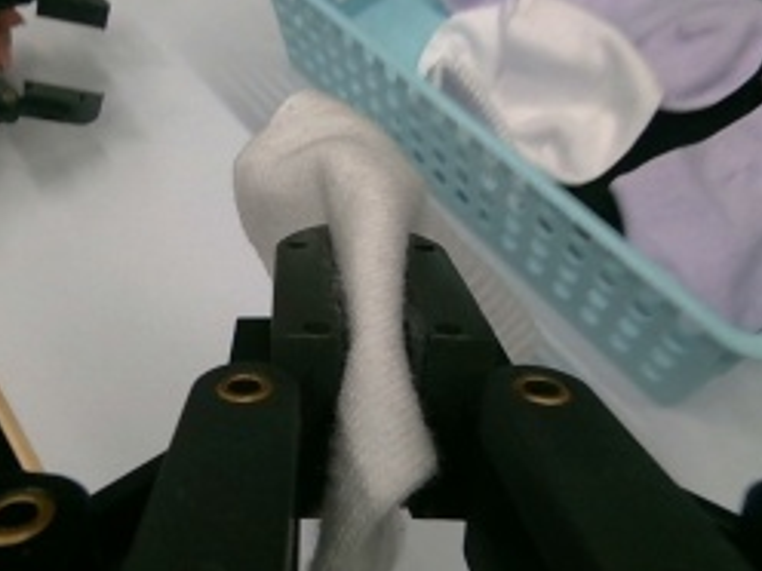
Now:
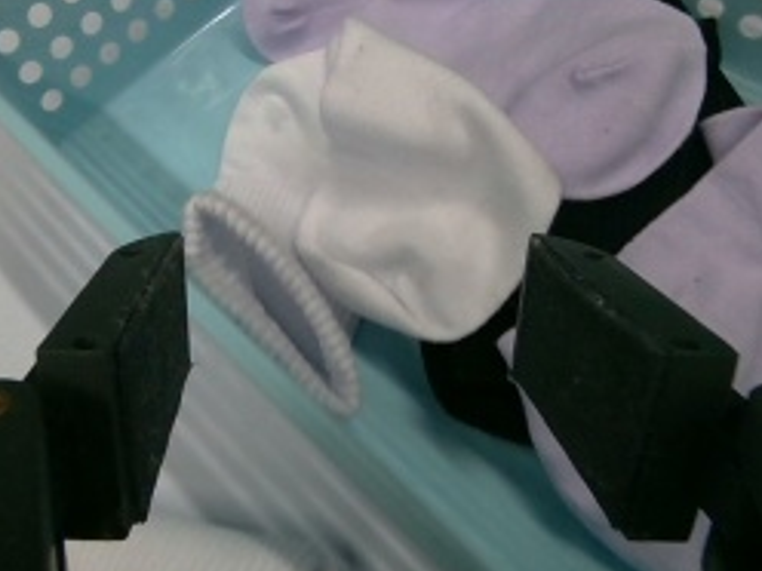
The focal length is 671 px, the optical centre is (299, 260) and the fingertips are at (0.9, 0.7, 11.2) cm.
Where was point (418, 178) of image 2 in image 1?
[564, 87]
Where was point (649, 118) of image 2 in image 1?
[728, 60]
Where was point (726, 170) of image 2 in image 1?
out of view
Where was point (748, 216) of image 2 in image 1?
out of view
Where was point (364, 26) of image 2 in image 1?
out of view
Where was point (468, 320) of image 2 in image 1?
[592, 172]
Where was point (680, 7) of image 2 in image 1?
out of view
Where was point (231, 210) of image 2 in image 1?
[462, 71]
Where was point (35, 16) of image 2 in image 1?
out of view
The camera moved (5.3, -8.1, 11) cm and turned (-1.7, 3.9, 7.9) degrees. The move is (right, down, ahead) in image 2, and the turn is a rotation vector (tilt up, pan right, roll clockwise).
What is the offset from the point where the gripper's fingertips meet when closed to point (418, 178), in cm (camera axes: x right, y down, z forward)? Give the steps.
Match in image 1: (564, 87)
Lens distortion: small
With the camera's turn undone = (564, 87) rotated by (1.7, -3.9, -7.9) degrees = (488, 39)
Disparity in y = 39 − 178 = -139 px
Pixels from centre = 39 − 260 = -221 px
Depth = (focal length × move down − pixels from centre × move ahead) ÷ disparity = (671 × (-8.1) − (-221) × 11) ÷ (-139) = (-5435.1 − (-2431)) ÷ (-139) = -3004.1 ÷ (-139) = 21.6 cm
Right of the camera = (x − centre x) × depth ÷ focal length = (418 − 299) × 21.6 ÷ 671 = 3.8 cm
Down from the camera = (y − centre y) × depth ÷ focal length = (178 − 260) × 21.6 ÷ 671 = -2.6 cm
From the fingertips = (right, down, depth) − fingertips = (3.8, -2.6, 21.6) − (0.9, 0.7, 11.2) = (2.9, -3.3, 10.4) cm
Between the fingers? no
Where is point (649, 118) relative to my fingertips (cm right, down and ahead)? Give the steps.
Match in image 1: (728, 60)
Lens distortion: small
With the camera's turn undone = (728, 60) rotated by (1.7, -3.9, -7.9) degrees = (639, -6)
Disparity in y = -6 − 118 = -124 px
Pixels from centre = -6 − 260 = -266 px
Depth = (focal length × move down − pixels from centre × move ahead) ÷ disparity = (671 × (-8.1) − (-266) × 11) ÷ (-124) = (-5435.1 − (-2926)) ÷ (-124) = -2509.1 ÷ (-124) = 20.2 cm
Right of the camera = (x − centre x) × depth ÷ focal length = (649 − 299) × 20.2 ÷ 671 = 10.5 cm
Down from the camera = (y − centre y) × depth ÷ focal length = (118 − 260) × 20.2 ÷ 671 = -4.3 cm
From the fingertips = (right, down, depth) − fingertips = (10.5, -4.3, 20.2) − (0.9, 0.7, 11.2) = (9.6, -5.0, 9.0) cm
Between the fingers? no
